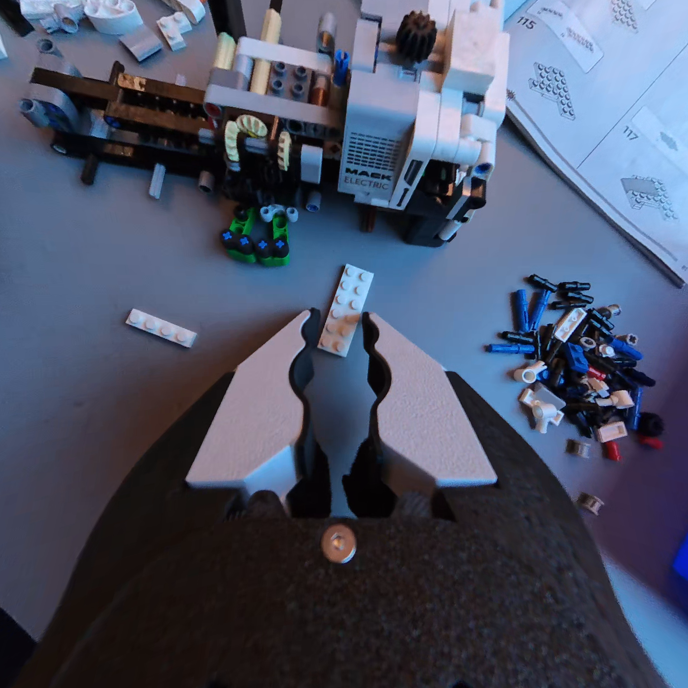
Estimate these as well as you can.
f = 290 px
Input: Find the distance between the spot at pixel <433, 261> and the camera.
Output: Maybe 165 millimetres.
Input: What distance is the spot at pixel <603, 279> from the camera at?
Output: I'd estimate 174 millimetres.
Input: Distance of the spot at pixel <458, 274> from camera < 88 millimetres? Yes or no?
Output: no
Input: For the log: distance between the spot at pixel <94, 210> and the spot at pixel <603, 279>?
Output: About 287 millimetres.
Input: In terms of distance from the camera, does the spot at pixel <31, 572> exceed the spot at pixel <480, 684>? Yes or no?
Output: yes
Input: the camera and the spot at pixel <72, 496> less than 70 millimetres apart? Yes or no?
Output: no
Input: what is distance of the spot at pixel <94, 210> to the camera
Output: Maybe 149 millimetres.
